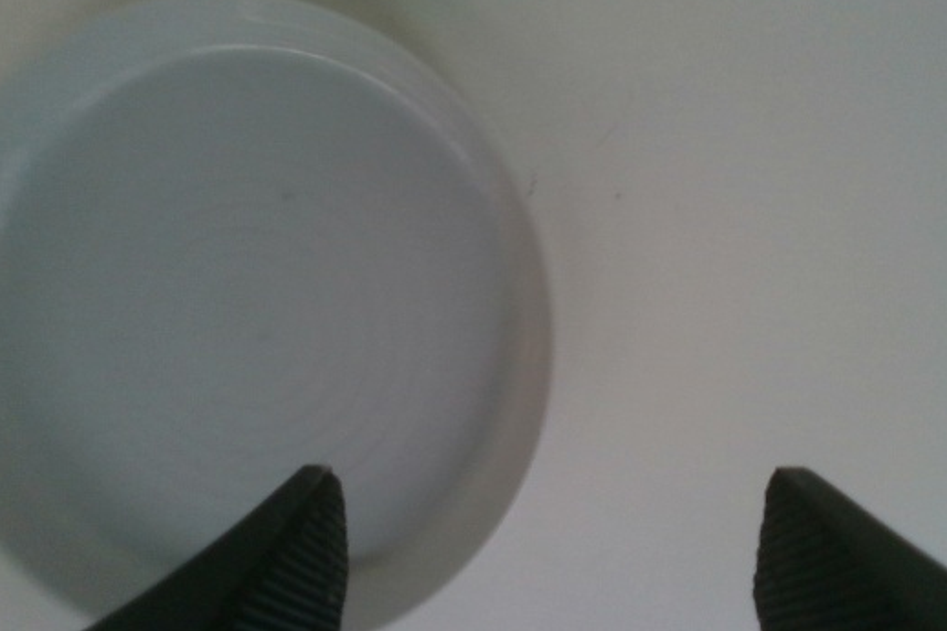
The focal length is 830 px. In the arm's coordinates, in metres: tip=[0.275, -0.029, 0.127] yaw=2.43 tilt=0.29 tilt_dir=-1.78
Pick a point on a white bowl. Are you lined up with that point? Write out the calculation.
White bowl: pixel (238, 304)
Going straight down, the gripper lands at: (593, 368)
Gap right in the image ≈ -0.104 m
Gap up in the image ≈ 0.018 m
Image right, in the arm's axes = (cos(yaw), sin(yaw)) = (cos(2.43), sin(2.43)) = (-0.757, 0.653)
Image up, in the arm's axes = (-sin(yaw), cos(yaw)) = (-0.653, -0.757)
Move = gap right × image right + gap up × image up = -0.104 × (-0.757, 0.653) + 0.018 × (-0.653, -0.757) = (0.067, -0.082) m
Target = tip + move = (0.275, -0.029) + (0.067, -0.082) = (0.342, -0.111) m
Length of the move = √(0.067² + (-0.082)²) = 0.106 m
Lined up (within 0.02 m)? 0.106 ≥ 0.02, so no
